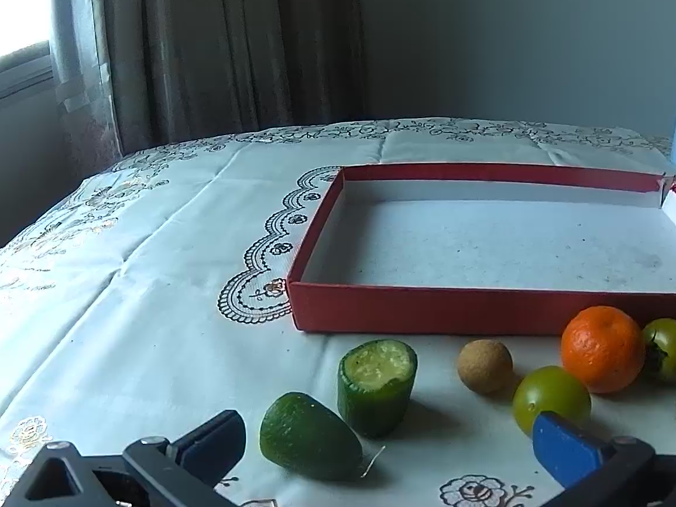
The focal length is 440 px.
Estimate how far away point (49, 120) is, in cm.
63.1
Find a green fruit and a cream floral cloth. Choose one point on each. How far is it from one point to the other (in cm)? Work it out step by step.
Green fruit: at (302, 437), depth ≈ 16.1 cm
Cream floral cloth: at (137, 313), depth ≈ 27.3 cm
Offset in the image plane ≈ 15.3 cm
Depth offset = 27.3 − 16.1 = 11.2 cm
Total distance = √(offset in the image plane² + depth offset²) = √(15.3² + 11.2²) = 19.0 cm
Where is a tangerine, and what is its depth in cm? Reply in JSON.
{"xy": [601, 345], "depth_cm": 18.6}
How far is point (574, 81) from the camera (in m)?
1.019
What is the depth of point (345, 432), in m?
0.168
